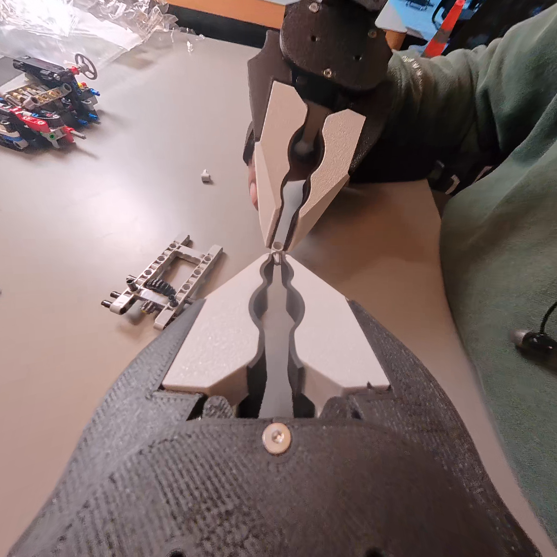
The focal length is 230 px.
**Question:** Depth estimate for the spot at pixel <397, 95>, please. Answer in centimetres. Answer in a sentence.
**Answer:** In camera coordinates, the spot at pixel <397, 95> has a depth of 24.4 centimetres.

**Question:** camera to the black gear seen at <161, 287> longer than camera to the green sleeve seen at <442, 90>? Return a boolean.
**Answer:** false

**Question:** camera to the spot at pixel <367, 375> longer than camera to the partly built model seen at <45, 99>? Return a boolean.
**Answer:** false

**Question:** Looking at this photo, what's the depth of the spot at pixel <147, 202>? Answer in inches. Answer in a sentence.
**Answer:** In this image, the depth of the spot at pixel <147, 202> is roughly 9.2 inches.

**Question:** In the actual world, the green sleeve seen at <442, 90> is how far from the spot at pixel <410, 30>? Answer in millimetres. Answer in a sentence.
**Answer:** The straight-line distance between the green sleeve seen at <442, 90> and the spot at pixel <410, 30> is 862 millimetres.

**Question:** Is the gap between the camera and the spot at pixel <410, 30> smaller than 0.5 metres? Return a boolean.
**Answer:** false

